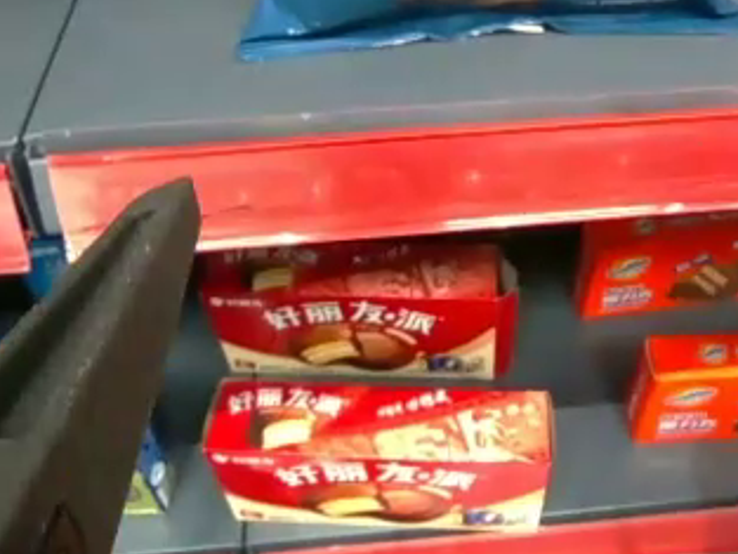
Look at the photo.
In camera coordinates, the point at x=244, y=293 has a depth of 599 mm.
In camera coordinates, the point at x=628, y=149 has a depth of 264 mm.
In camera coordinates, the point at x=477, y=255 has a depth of 586 mm.
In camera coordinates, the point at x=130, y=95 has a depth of 284 mm.
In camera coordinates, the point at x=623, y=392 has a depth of 622 mm.
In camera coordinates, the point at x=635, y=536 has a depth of 579 mm.
